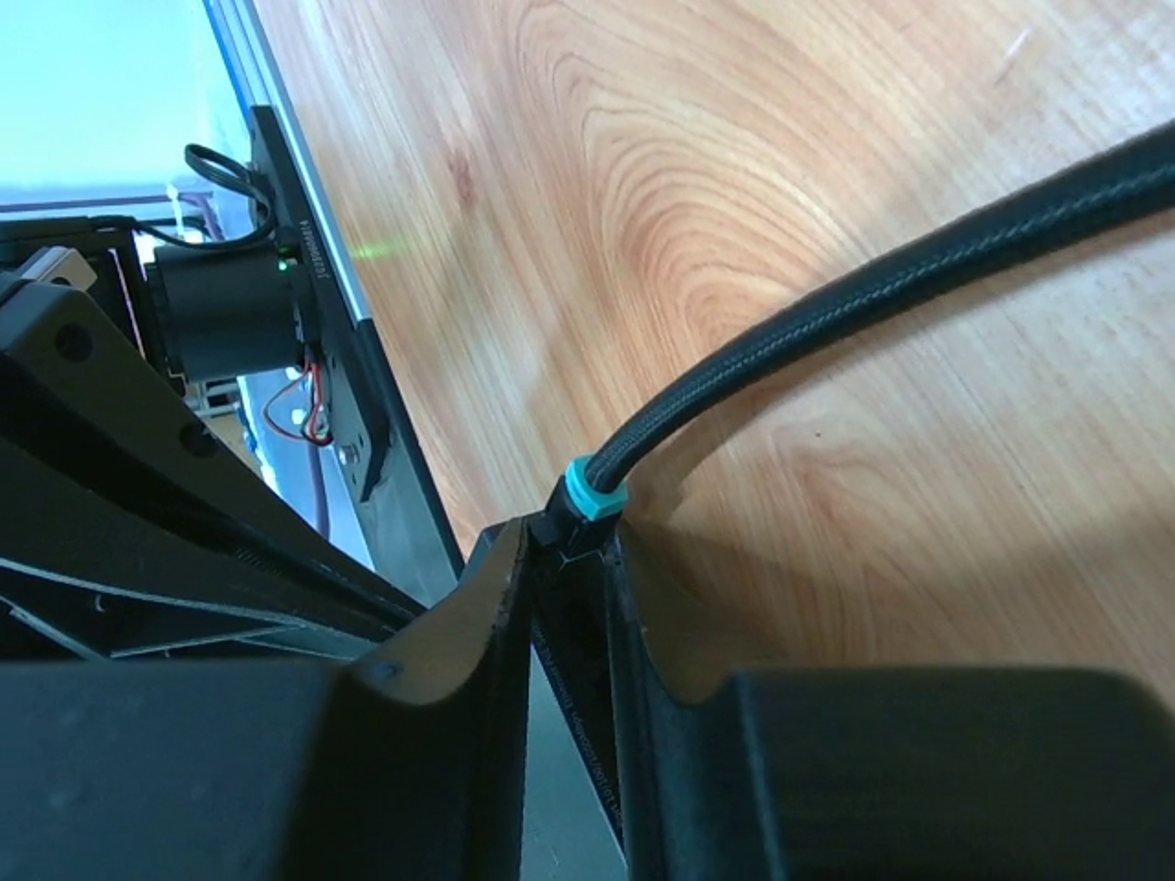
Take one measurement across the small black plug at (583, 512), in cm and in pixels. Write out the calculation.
Actual size: about 1.4 cm
Edges: (551, 492), (613, 531)
Size in pixels = sqrt((613 - 551)^2 + (531 - 492)^2) = 73 px
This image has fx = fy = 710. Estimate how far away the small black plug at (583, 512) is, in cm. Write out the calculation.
Depth = focal length * actual size / size in pixels = 710 * 1.4 / 73 = 13.6 cm
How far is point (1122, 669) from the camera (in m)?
0.071
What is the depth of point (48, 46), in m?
0.497
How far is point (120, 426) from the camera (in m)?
0.152
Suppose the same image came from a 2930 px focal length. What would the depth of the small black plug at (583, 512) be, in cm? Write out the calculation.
Depth = focal length * actual size / size in pixels = 2930 * 1.4 / 73 = 56.2 cm
